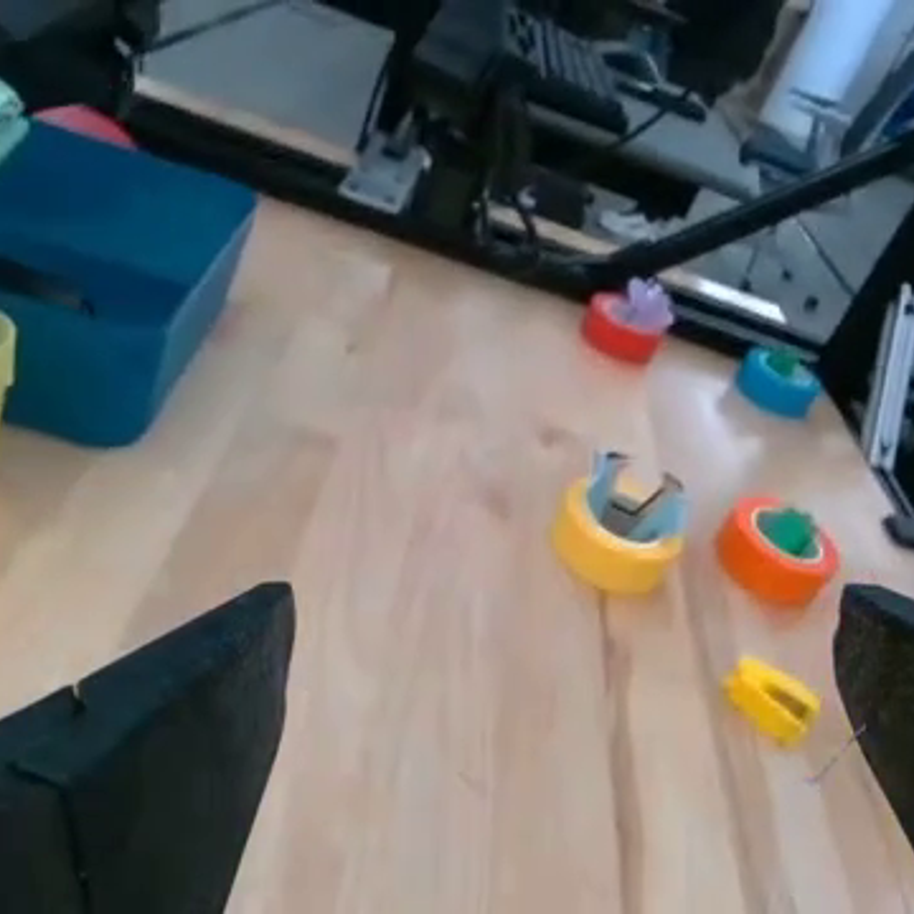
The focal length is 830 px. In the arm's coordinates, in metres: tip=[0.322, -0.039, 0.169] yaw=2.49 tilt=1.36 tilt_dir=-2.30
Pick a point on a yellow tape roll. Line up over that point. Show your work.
Yellow tape roll: at (623, 567)
Where the gripper would land: below the image
Gap right in the image ≈ 0.110 m
Gap up in the image ≈ 0.221 m
Image right, in the arm's axes = (cos(yaw), sin(yaw)) = (cos(2.49), sin(2.49)) = (-0.795, 0.606)
Image up, in the arm's axes = (-sin(yaw), cos(yaw)) = (-0.606, -0.795)
Move = gap right × image right + gap up × image up = 0.110 × (-0.795, 0.606) + 0.221 × (-0.606, -0.795) = (-0.221, -0.109) m
New position = tip + move = (0.322, -0.039) + (-0.221, -0.109) = (0.101, -0.148) m
Length of the move = √((-0.221)² + (-0.109)²) = 0.246 m
Lined up before moving (within 0.02 m)? 0.246 ≥ 0.02, so no
